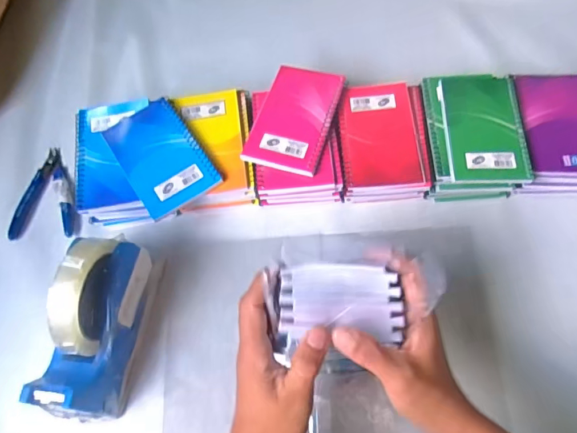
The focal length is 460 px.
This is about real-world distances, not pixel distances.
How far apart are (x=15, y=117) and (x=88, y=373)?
347 mm

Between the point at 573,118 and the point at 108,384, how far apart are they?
1.759 feet

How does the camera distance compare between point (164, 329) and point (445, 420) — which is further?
point (164, 329)

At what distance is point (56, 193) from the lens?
1.764 feet

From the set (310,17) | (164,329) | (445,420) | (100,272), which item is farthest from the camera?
(310,17)

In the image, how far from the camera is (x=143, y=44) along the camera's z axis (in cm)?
62.9

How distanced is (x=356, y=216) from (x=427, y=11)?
0.314 metres

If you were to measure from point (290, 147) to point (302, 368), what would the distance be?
0.252m

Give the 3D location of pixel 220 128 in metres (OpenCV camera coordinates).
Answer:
(-0.075, -0.098, 0.513)

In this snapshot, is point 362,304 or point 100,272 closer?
point 362,304

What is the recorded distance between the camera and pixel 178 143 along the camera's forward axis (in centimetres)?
49.8

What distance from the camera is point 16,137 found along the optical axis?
0.564 metres

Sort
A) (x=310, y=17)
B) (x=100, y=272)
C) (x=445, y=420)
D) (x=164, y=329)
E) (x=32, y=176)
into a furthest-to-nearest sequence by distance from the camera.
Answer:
(x=310, y=17) > (x=32, y=176) > (x=164, y=329) > (x=100, y=272) > (x=445, y=420)

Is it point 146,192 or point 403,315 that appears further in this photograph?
point 146,192

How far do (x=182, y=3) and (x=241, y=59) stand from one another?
0.132 meters

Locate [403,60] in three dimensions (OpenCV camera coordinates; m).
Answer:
(0.148, -0.200, 0.582)

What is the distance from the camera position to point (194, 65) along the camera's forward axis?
2.024 feet

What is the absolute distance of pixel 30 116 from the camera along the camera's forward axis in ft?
1.883

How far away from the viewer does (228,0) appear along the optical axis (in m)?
0.649

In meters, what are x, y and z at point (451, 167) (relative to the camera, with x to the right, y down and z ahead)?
(0.170, -0.052, 0.473)

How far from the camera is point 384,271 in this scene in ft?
1.136

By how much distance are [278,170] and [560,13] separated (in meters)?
0.445

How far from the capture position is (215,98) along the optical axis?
1.742 ft
